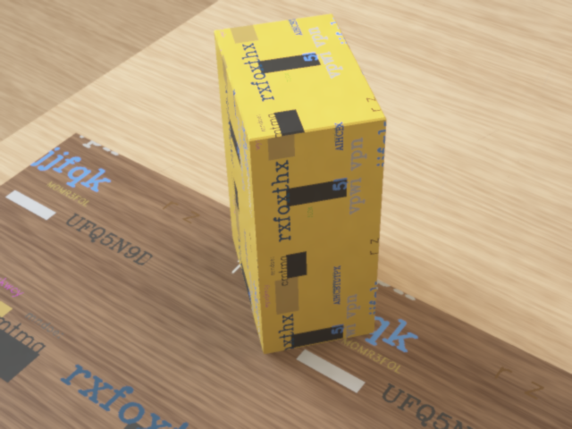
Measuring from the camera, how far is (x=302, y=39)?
1.497 ft

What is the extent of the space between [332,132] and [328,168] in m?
0.020

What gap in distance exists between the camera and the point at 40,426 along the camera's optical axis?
0.468 m

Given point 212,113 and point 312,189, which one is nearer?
point 312,189

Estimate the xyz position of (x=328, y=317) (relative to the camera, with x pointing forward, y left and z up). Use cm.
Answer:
(48.9, -2.3, -5.5)

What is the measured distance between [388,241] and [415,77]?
0.587ft

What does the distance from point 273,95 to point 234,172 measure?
7.3cm

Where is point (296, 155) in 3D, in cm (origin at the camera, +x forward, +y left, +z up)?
(41.0, -0.5, 2.6)

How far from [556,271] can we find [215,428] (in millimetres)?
221

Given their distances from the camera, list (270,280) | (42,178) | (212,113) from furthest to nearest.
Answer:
(212,113) → (42,178) → (270,280)

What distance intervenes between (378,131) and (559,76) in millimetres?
326

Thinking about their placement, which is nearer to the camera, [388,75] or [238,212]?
[238,212]

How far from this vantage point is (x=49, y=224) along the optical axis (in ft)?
1.900

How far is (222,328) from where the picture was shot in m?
0.513

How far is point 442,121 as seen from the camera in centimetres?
64.9

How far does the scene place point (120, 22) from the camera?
2.506 meters

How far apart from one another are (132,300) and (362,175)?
0.175 meters

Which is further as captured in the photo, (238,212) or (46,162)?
(46,162)

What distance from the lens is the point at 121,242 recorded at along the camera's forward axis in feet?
1.855

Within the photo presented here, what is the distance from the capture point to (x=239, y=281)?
0.539 meters

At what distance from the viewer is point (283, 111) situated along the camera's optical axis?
16.25 inches

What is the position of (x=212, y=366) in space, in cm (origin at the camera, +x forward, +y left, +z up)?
(49.3, 4.0, -8.2)

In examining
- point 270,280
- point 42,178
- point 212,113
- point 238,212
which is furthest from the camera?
point 212,113
